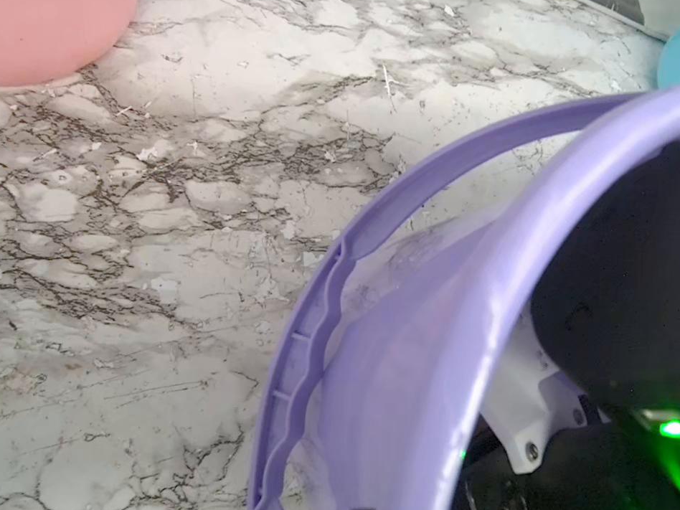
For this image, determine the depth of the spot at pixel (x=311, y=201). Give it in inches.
13.0
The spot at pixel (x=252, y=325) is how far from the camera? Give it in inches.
11.4
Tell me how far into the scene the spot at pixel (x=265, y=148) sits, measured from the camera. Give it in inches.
13.4
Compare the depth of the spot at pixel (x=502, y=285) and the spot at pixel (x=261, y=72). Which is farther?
spot at pixel (x=261, y=72)
